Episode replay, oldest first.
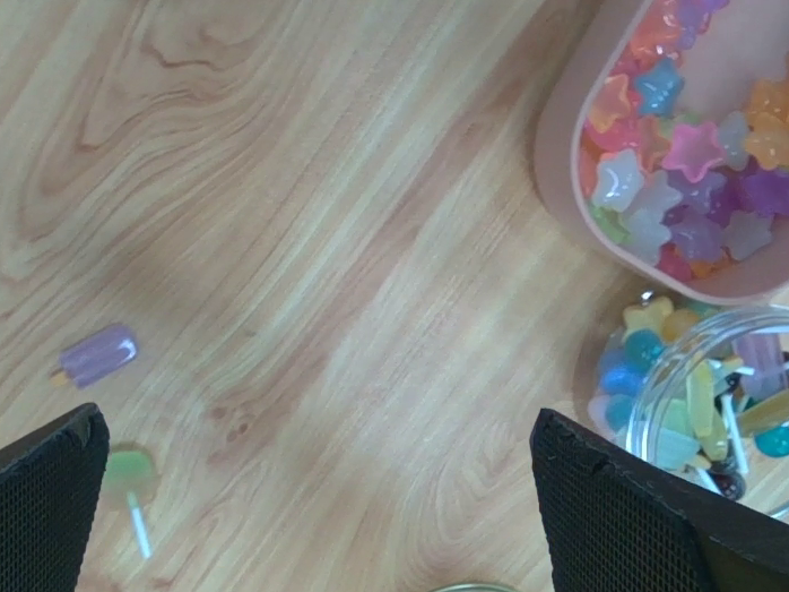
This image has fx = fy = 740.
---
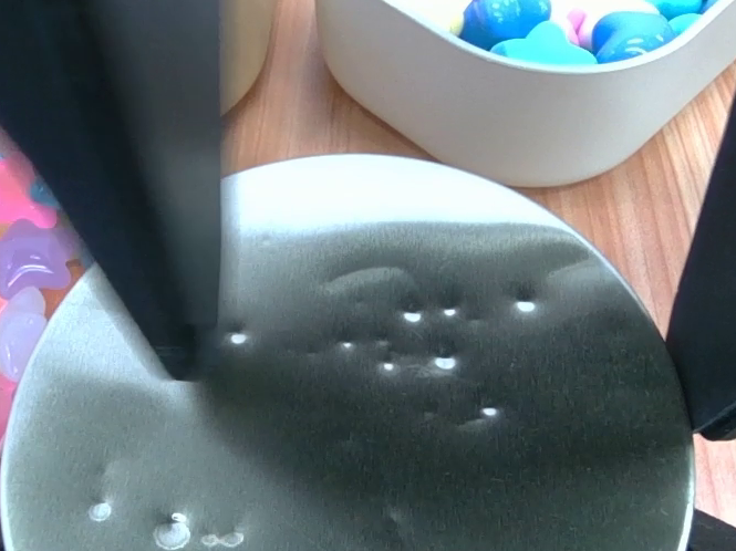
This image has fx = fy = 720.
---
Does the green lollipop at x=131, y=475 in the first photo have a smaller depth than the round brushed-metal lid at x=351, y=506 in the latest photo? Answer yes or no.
No.

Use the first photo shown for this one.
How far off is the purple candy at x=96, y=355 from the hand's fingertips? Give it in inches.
~5.8 inches.

